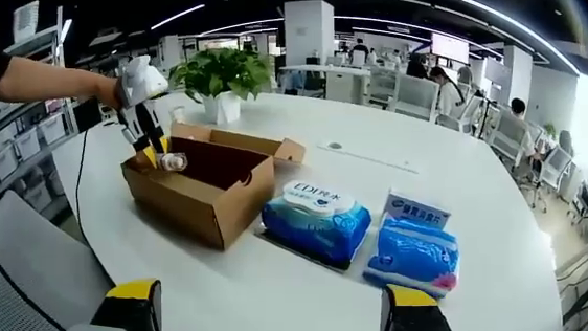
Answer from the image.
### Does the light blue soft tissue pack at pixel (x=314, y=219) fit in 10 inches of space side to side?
Yes.

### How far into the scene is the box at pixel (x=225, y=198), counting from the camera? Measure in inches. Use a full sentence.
Seen from the camera, the box at pixel (x=225, y=198) lies at a depth of 11.2 inches.

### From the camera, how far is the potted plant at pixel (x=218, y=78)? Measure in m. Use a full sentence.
Looking through the camera, the potted plant at pixel (x=218, y=78) is about 0.659 meters away.

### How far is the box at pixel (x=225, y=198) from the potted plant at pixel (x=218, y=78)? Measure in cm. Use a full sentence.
Going straight from the box at pixel (x=225, y=198) to the potted plant at pixel (x=218, y=78) covers 53.9 centimeters.

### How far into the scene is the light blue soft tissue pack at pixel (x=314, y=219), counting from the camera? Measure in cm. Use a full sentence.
The range from the camera to the light blue soft tissue pack at pixel (x=314, y=219) is 28.5 centimeters.

